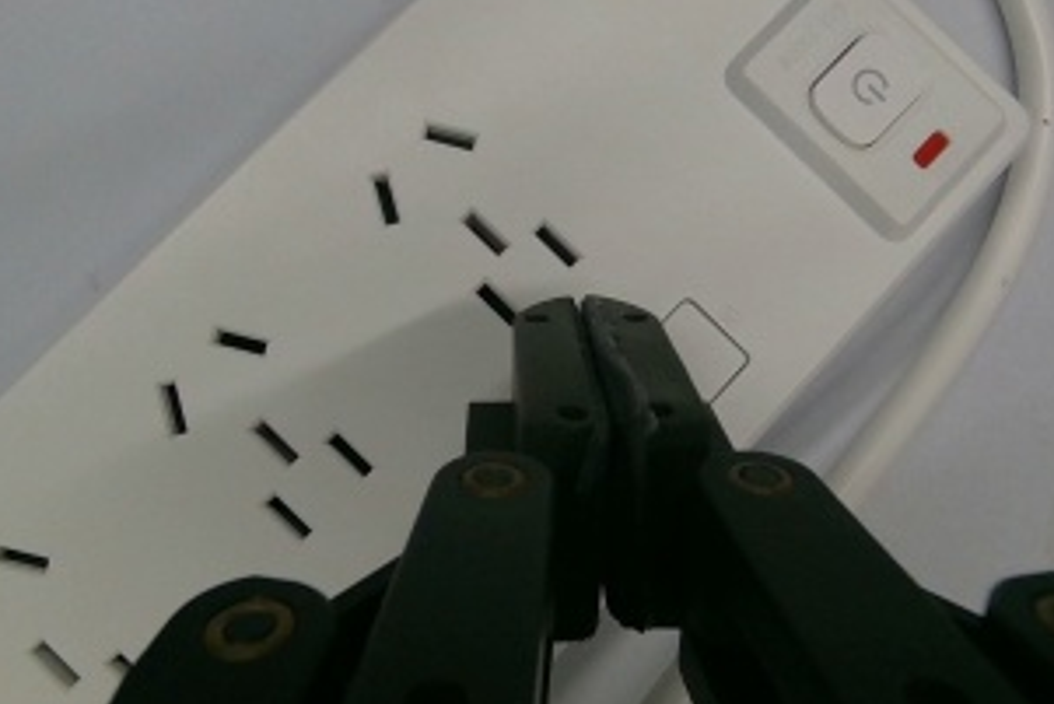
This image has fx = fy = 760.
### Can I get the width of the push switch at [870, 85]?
About 0.7 in.

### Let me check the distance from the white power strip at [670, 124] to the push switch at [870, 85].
About 1.2 in.

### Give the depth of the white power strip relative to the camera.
About 4.6 in.

